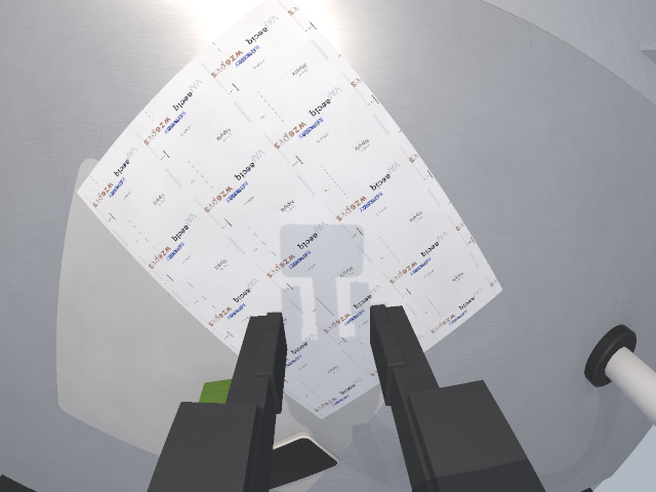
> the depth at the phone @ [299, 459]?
Looks like 31.2cm.
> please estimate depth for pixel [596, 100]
I'd say 22.2cm.
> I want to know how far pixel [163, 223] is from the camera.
About 22.6cm.
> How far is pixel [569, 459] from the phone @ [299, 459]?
Approximately 52.1cm.
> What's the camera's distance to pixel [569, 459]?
Approximately 42.9cm.
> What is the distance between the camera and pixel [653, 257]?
That's 29.1cm.
